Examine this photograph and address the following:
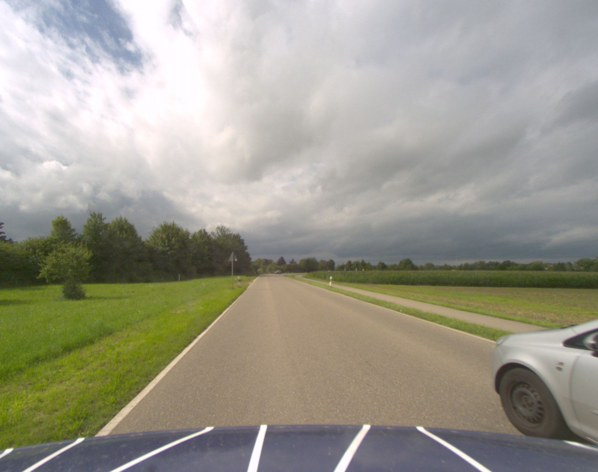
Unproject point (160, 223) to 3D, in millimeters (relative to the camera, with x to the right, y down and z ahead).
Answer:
(-25222, -2177, 52803)

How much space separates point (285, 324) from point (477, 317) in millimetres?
10545

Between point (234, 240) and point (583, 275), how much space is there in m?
67.6

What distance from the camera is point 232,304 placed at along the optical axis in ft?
46.3

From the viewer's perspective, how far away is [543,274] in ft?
196

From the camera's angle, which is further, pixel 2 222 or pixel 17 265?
pixel 2 222

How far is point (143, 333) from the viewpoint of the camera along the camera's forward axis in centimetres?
836

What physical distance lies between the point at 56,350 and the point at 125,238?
44.9 m

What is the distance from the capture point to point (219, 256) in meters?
67.2

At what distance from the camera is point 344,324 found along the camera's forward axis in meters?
9.06

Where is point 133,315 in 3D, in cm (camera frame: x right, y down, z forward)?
(-654, 310, 1097)

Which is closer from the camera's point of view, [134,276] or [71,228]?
[71,228]

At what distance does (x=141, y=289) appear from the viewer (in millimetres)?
28182

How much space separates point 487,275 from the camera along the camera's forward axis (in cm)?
5977

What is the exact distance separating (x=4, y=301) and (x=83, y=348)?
68.3 feet

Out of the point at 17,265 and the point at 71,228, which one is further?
the point at 71,228

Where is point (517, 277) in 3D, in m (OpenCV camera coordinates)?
(37.83, 7.75, 58.17)

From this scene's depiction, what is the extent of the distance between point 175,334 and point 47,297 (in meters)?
22.2

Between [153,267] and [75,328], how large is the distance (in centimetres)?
4432

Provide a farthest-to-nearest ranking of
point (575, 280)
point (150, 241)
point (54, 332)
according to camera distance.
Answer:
point (575, 280)
point (150, 241)
point (54, 332)

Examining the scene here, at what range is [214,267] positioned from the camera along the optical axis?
65418 millimetres

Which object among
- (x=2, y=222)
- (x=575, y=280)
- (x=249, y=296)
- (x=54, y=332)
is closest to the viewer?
(x=54, y=332)

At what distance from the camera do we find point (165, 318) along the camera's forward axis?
1053 cm
